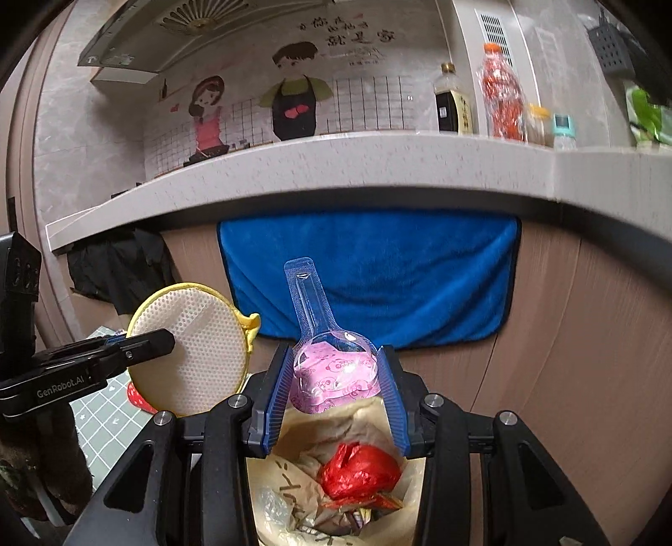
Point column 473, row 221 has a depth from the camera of 23 cm.
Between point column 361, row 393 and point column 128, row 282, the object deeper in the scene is point column 128, row 282.
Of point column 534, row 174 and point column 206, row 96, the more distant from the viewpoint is point column 206, row 96.
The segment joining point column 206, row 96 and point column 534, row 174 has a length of 113 cm.
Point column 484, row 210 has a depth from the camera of 23 cm.
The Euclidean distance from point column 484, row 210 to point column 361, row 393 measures 22 cm.
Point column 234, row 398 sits 8 cm from the camera.
